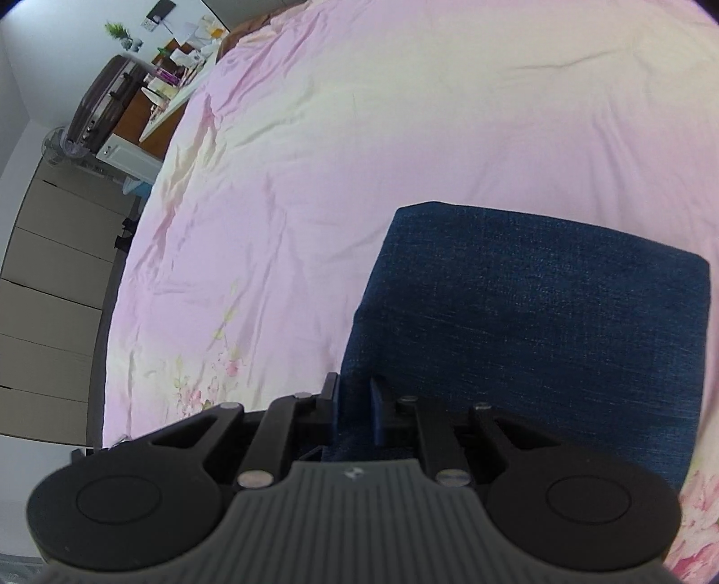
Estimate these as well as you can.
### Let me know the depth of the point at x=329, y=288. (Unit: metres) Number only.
0.346

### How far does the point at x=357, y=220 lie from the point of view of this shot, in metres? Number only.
0.343

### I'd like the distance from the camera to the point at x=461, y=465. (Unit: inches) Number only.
2.5

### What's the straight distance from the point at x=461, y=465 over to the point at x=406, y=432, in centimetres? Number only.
2.7

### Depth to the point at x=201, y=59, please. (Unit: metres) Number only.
1.030

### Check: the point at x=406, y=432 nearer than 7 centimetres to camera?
no

